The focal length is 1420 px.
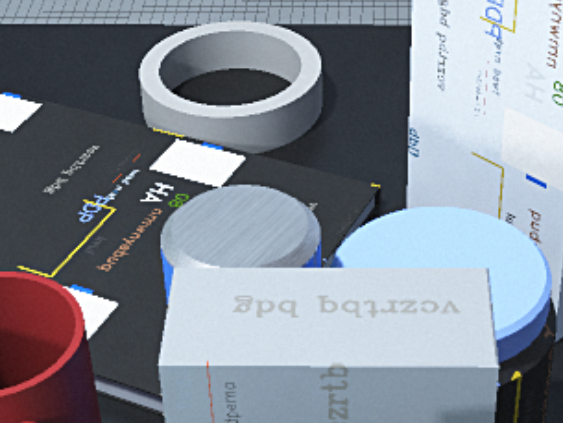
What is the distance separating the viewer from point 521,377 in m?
0.47

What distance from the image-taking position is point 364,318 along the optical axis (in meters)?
0.38

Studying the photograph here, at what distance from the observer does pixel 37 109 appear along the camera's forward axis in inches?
29.62

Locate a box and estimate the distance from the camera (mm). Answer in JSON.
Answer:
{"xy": [298, 422], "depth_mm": 380}

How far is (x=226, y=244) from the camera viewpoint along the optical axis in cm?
45.8

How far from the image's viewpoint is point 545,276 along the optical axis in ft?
1.58
